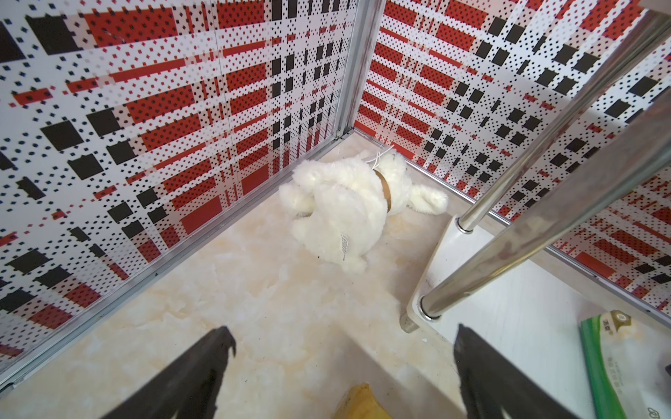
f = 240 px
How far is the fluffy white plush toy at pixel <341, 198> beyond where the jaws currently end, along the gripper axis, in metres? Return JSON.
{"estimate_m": 0.206}
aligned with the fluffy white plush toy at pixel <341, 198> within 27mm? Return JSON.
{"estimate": false}
